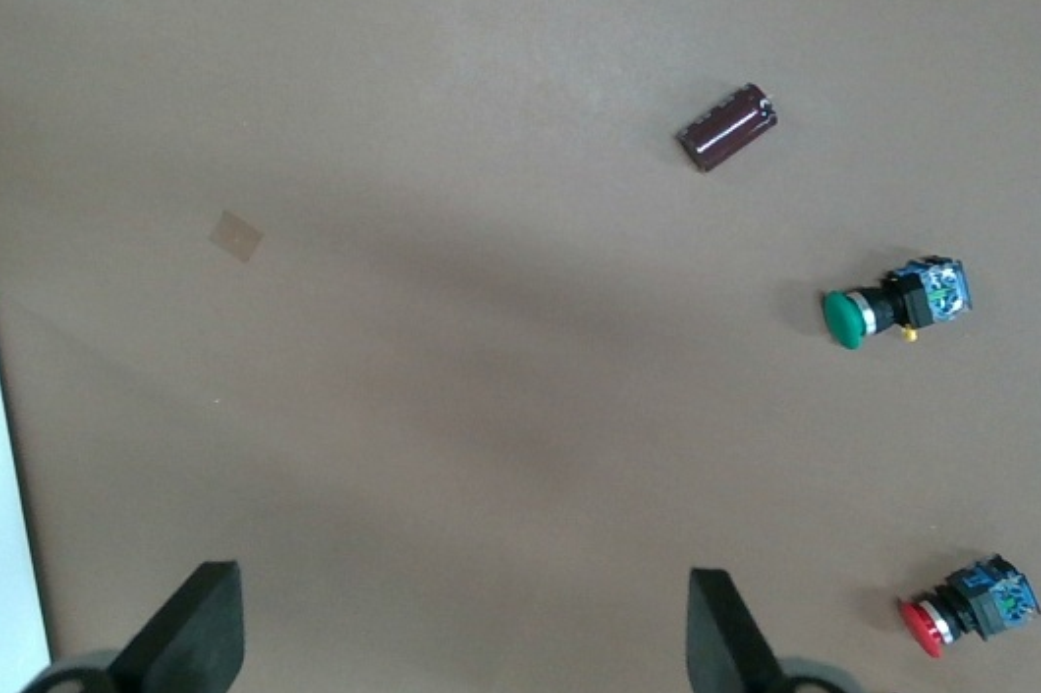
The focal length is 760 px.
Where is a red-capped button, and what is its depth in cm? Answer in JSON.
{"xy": [967, 609], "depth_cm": 50.5}
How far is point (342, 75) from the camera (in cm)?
47.4
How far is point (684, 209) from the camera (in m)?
0.481
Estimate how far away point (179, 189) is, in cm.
49.4
